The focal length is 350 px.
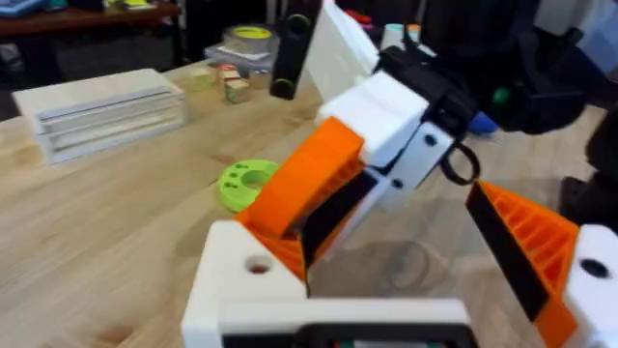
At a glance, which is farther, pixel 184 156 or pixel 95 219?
pixel 184 156

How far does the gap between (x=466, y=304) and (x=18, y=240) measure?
0.43 metres

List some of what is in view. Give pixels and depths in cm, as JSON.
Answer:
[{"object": "green disc", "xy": [249, 184], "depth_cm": 43.8}]

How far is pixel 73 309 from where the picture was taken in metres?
0.29

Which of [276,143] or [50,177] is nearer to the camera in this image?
[50,177]

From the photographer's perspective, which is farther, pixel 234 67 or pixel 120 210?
pixel 234 67

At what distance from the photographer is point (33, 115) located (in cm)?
41.9

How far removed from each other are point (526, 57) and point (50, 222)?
0.45 m

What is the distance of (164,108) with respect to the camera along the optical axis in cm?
51.6

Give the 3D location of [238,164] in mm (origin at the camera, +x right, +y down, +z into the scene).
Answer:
(-84, -16, 441)

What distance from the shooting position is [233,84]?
1.974 feet

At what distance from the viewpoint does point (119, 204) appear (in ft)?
1.28

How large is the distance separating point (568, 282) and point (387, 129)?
3.54 inches

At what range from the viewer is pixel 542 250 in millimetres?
125

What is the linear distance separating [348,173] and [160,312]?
0.23 meters

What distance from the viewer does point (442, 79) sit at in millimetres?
196

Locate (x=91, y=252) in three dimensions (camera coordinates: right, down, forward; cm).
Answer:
(-20.6, 7.2, 33.7)

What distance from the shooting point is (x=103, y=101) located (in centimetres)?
47.1
